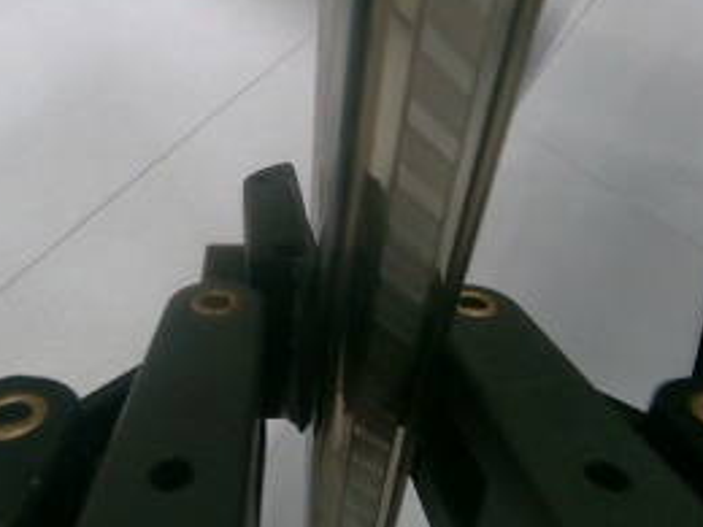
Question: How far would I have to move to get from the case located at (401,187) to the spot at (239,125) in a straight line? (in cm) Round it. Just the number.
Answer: 18

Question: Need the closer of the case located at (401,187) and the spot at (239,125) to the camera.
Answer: case located at (401,187)

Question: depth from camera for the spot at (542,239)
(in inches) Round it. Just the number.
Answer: 10

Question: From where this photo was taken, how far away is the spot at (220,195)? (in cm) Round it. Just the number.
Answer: 21

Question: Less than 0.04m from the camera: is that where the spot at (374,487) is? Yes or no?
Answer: No

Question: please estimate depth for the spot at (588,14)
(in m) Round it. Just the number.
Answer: 0.35

